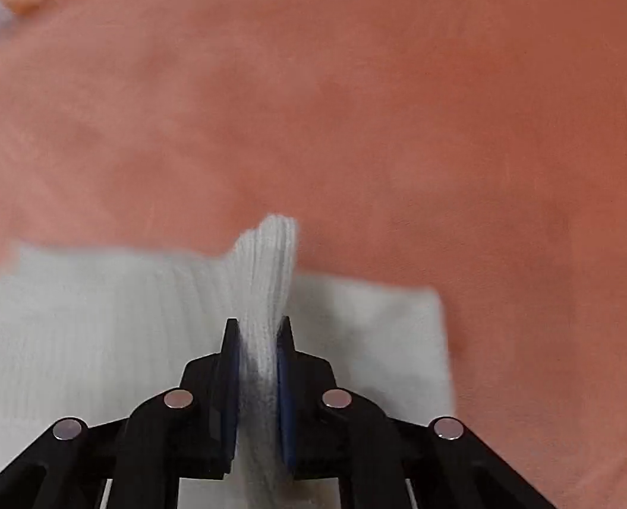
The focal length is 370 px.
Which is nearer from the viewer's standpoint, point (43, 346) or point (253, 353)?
point (253, 353)

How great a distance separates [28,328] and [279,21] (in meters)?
0.264

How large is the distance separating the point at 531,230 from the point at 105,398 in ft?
0.624

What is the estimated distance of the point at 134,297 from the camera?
148 millimetres

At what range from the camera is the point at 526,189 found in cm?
13.6

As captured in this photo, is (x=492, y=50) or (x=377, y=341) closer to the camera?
(x=377, y=341)

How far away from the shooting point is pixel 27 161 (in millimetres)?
218

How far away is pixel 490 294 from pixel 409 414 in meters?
0.052

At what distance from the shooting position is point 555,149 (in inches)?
5.55

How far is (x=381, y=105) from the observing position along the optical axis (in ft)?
0.562

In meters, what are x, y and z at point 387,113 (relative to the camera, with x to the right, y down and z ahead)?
(0.039, -0.069, 0.168)

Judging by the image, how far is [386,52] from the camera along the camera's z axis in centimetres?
18.9

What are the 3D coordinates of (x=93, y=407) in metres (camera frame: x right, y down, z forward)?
(-0.093, 0.069, 0.127)

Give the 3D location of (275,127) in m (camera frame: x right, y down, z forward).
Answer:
(-0.018, -0.065, 0.177)

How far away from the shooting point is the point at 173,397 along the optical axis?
0.245ft

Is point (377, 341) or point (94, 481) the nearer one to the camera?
point (94, 481)

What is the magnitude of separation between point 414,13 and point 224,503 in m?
0.294

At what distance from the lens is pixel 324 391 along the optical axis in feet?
0.279

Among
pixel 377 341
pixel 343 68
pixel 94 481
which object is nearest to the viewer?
pixel 94 481

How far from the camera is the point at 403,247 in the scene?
5.45 inches

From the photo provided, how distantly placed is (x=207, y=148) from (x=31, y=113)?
0.248 m

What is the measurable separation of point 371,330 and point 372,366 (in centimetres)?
1.3

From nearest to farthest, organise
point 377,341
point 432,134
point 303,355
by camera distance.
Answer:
point 303,355
point 377,341
point 432,134
